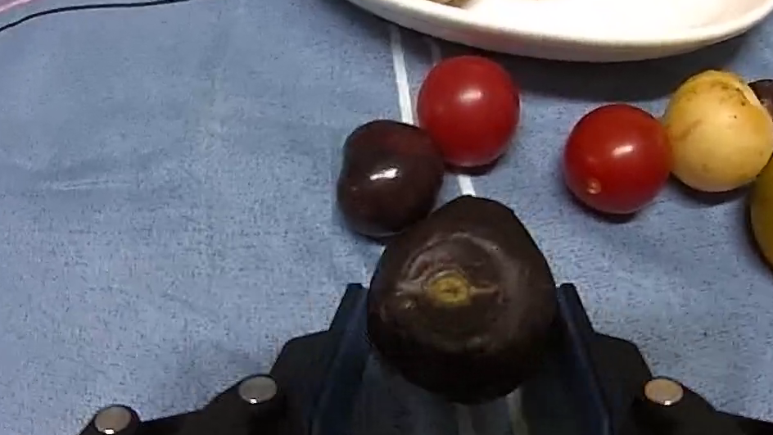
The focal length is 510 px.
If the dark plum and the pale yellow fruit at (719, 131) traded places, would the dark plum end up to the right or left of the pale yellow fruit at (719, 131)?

right

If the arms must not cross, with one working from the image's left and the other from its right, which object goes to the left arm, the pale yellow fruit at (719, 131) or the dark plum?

the dark plum

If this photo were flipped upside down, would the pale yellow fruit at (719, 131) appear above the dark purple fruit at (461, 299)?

no

